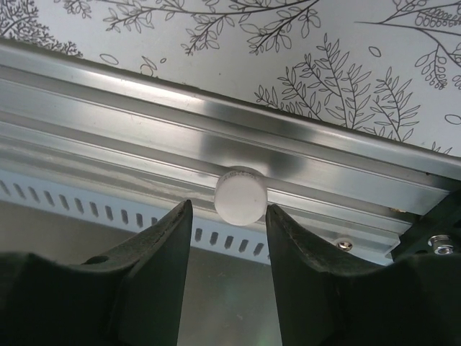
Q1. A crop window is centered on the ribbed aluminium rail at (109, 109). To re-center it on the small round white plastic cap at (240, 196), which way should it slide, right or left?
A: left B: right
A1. B: right

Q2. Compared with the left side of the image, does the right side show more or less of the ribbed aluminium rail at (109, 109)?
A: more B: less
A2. B: less

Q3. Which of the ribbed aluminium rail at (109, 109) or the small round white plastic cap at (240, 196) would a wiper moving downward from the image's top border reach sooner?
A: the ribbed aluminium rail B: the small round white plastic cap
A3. A: the ribbed aluminium rail

